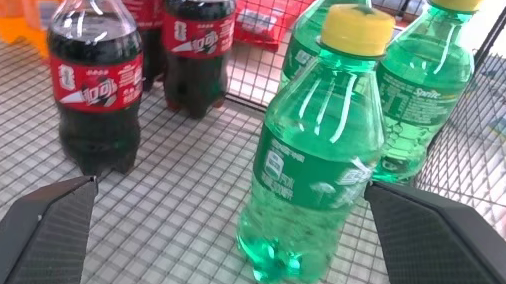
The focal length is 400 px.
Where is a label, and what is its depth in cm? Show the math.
Location: (83, 88)
Edges: (53, 85), (141, 82)
Apparent size = sqrt((141 - 53)**2 + (85 - 82)**2) = 88 px
True size ~ 5.8 cm
Depth = focal length * true size / apparent size = 400 * 5.8 / 88 = 26.4 cm
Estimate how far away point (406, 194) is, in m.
0.084
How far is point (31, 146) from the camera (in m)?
0.336
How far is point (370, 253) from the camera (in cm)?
28.2
